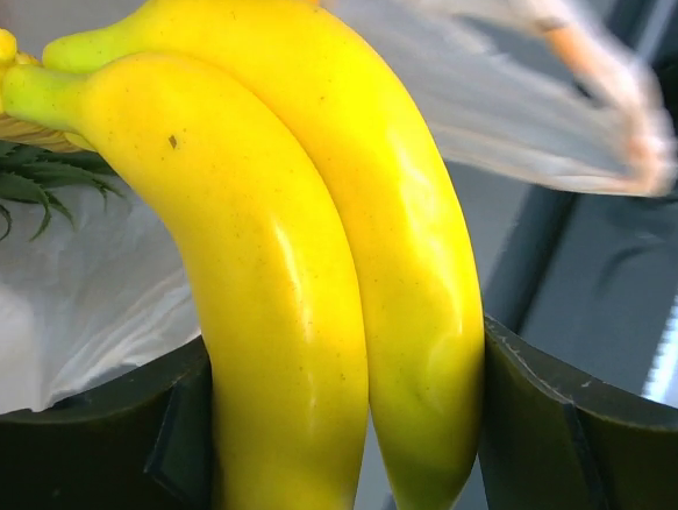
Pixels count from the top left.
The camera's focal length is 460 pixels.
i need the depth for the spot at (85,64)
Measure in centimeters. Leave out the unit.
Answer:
11.8
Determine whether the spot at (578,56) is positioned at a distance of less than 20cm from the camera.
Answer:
Yes
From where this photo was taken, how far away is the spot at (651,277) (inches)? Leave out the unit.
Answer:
13.9
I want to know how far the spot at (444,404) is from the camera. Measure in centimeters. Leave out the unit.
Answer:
10.2
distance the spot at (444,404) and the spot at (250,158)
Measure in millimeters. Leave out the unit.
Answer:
68
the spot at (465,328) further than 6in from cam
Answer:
No
